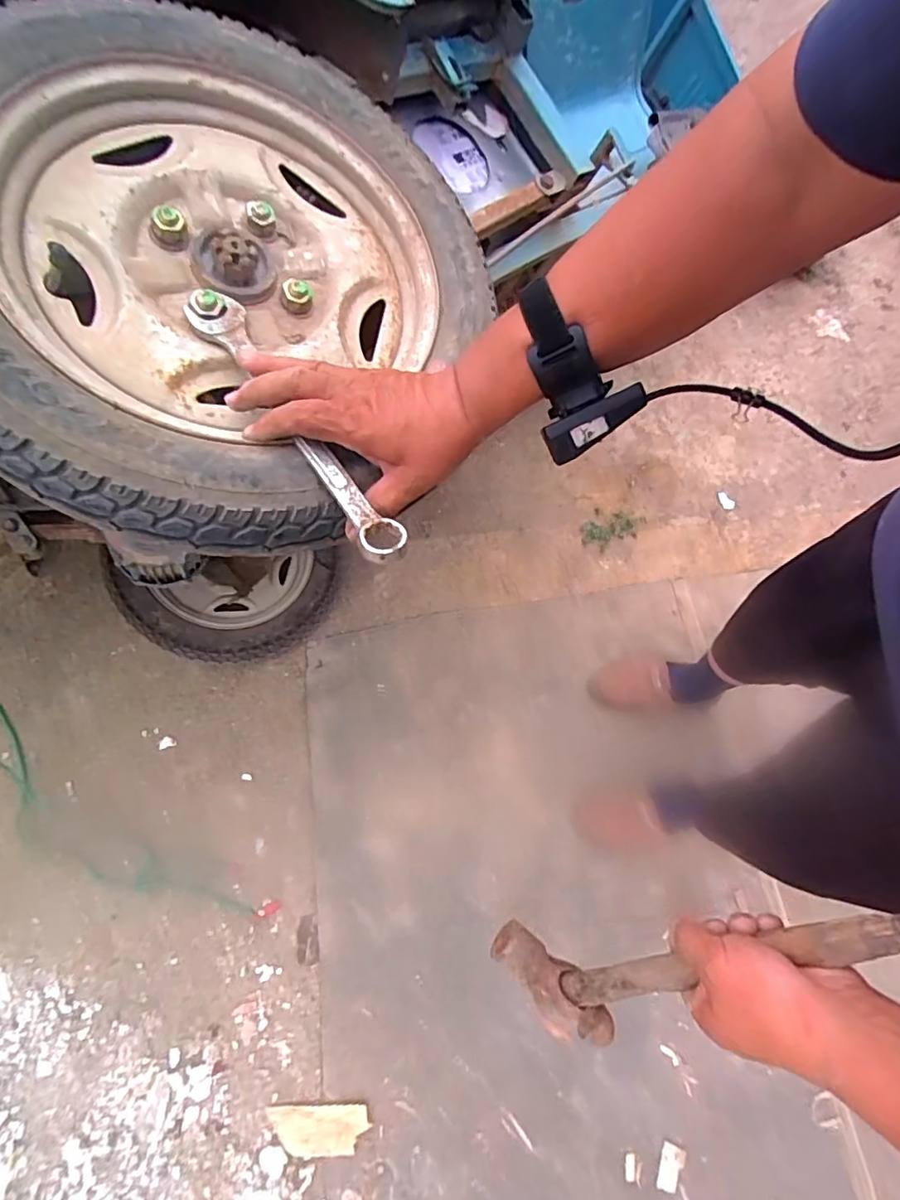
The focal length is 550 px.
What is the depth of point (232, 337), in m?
0.369
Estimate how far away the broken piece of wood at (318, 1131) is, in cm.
83.2
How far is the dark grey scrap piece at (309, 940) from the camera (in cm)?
93.8
